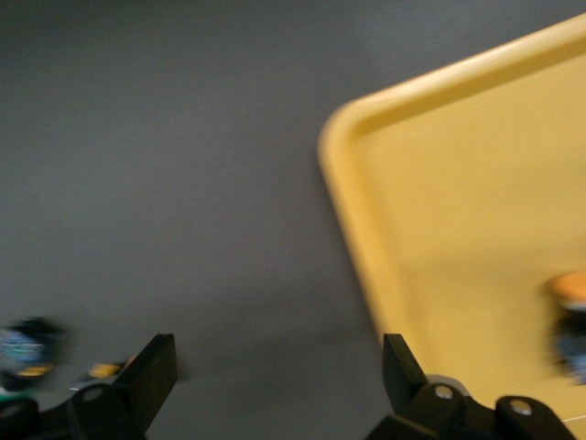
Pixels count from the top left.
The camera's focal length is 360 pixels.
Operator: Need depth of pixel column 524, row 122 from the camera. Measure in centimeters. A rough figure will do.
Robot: The depth is 27 cm.
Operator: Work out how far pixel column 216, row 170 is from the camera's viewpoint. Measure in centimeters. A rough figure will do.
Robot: 31 cm.
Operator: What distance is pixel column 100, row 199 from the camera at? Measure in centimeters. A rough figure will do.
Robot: Depth: 32 cm.
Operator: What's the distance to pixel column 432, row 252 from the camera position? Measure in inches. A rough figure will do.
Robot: 12 in, roughly.
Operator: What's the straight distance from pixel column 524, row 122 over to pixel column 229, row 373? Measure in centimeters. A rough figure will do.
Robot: I get 33 cm.
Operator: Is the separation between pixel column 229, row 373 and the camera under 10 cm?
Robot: No
